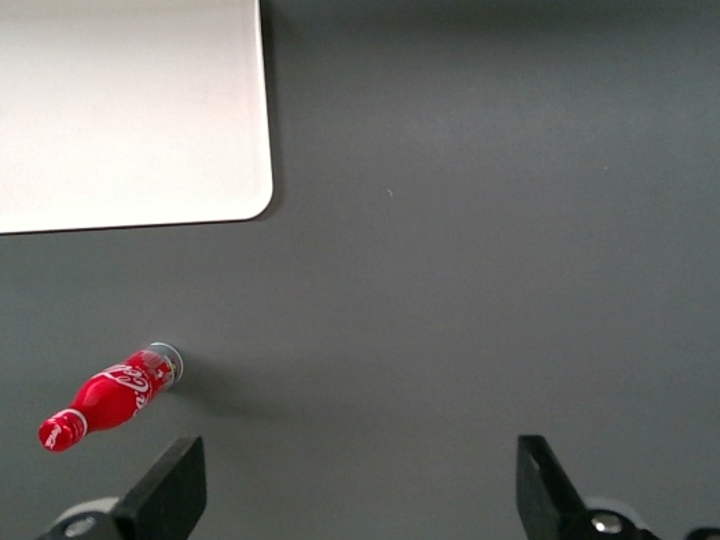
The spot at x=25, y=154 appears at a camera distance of 586 millimeters.
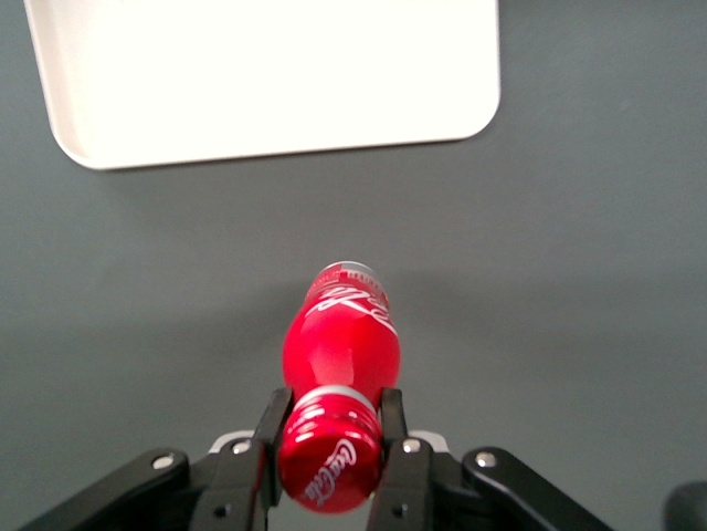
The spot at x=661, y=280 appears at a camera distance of 405 millimeters.
